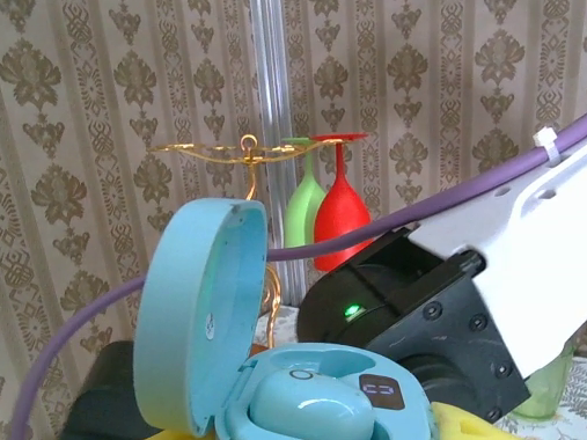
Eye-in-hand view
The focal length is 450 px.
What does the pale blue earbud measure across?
about 1.1 cm
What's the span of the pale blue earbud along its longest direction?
about 2.1 cm
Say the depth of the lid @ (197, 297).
about 6.0 cm
